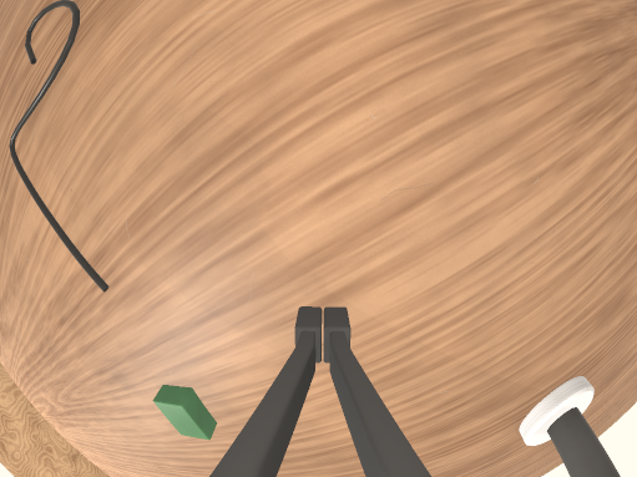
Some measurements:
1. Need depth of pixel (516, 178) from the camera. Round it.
10 centimetres.
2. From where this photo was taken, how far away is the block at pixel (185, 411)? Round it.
15 centimetres.
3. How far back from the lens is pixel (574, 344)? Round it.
13 centimetres.
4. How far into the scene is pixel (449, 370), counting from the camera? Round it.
14 centimetres.
